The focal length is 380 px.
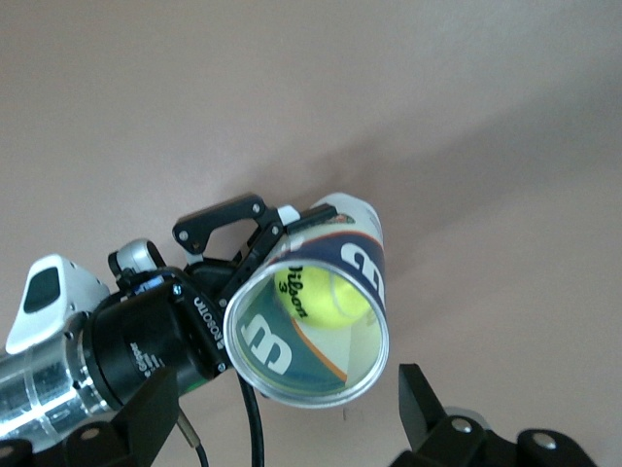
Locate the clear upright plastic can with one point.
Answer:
[316,322]

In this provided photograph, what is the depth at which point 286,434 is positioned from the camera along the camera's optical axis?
489 mm

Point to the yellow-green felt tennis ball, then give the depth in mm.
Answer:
[326,296], 228 mm

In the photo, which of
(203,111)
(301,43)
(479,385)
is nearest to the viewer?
(301,43)

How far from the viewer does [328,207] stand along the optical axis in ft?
0.832

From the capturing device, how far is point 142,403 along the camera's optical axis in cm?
12.0

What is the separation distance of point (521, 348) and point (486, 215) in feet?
0.510

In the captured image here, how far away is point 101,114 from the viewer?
1.301ft

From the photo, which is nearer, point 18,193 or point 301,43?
point 301,43

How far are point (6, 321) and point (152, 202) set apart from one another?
30.0 centimetres

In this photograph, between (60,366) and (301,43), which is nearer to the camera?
(60,366)

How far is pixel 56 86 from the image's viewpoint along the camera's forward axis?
0.395 m

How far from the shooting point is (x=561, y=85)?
0.322m

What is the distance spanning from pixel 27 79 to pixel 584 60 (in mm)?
540

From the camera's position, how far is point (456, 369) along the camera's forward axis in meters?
0.421

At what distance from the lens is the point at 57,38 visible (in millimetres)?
379

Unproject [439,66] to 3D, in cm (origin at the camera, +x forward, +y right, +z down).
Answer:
(33.3, 11.3, -15.0)

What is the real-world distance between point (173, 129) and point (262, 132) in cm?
9.6

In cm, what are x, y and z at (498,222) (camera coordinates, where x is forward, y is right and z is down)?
(36.6, 18.0, -1.2)
